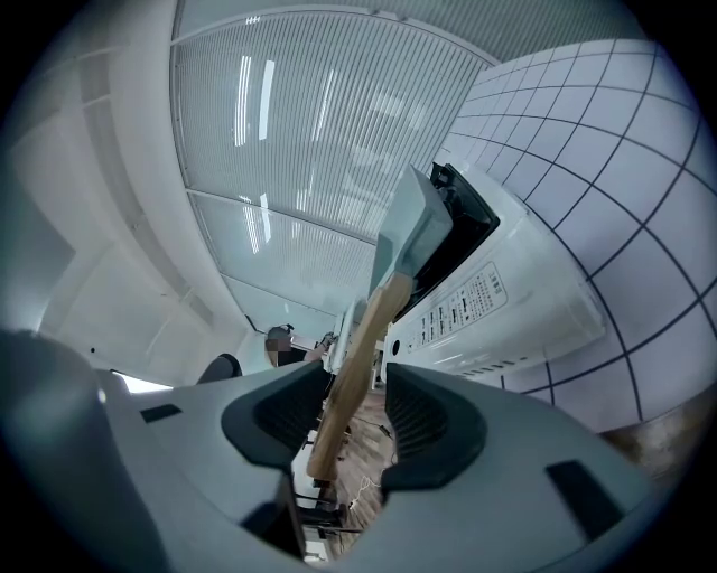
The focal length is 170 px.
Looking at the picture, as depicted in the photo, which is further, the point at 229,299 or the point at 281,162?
the point at 229,299

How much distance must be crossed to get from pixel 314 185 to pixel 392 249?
723 mm

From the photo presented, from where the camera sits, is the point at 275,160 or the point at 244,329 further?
the point at 244,329

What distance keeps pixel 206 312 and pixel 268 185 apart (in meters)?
3.550

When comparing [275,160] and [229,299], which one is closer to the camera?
[275,160]

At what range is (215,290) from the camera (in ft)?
6.871

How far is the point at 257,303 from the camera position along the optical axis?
2127mm

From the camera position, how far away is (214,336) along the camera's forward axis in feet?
9.635

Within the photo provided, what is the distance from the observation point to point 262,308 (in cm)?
219.1

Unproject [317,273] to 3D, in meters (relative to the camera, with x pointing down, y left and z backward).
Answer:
(-0.081, 0.326, -1.373)

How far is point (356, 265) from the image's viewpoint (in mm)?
1218

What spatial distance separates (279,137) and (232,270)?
59.72 inches

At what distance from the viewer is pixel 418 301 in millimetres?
207

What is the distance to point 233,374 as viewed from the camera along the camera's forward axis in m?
0.145

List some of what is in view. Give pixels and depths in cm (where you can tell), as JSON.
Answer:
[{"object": "handle", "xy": [355, 357], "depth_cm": 10.8}, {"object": "pan", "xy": [408, 229]}, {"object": "stove", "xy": [504, 302], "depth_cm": 8.7}]

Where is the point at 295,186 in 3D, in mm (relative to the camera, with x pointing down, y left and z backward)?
(-534, 339, -825)

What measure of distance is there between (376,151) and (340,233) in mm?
513

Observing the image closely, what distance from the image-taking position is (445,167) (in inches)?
8.93
